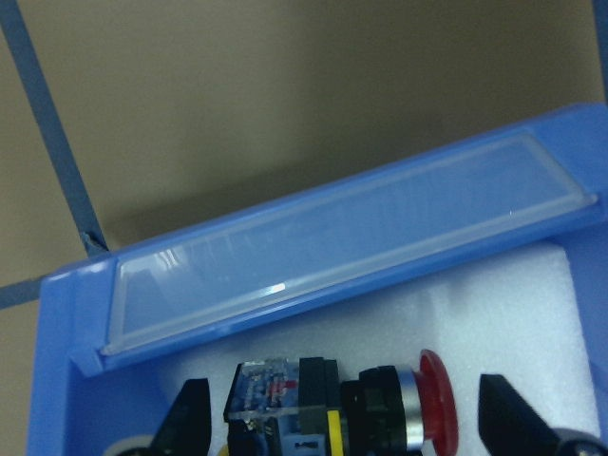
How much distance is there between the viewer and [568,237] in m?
0.167

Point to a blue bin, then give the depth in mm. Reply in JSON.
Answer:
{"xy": [56, 379], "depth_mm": 131}

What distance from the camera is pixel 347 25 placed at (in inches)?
7.12

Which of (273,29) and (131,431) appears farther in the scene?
(273,29)

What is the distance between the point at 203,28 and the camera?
18.0cm

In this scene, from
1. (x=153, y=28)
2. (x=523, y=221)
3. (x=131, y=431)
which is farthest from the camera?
(x=153, y=28)

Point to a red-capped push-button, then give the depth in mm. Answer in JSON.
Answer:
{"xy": [380, 418], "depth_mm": 147}

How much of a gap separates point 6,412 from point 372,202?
0.202 m

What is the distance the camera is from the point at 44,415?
12.7 centimetres

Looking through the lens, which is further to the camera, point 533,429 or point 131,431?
point 131,431

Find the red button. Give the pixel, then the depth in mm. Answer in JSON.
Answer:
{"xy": [431, 414], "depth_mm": 148}

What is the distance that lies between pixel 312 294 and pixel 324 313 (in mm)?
51

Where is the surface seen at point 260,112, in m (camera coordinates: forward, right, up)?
(0.187, -0.020, 0.049)

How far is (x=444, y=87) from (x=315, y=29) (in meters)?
0.059

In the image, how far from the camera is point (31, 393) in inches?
5.15

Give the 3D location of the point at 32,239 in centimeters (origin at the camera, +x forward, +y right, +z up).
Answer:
(19.4, -12.2, -0.6)

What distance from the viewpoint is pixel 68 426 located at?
126mm

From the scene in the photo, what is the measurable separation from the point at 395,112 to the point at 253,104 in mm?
61

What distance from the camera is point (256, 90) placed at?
0.185m

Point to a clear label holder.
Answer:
(341, 247)

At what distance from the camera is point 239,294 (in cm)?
13.6
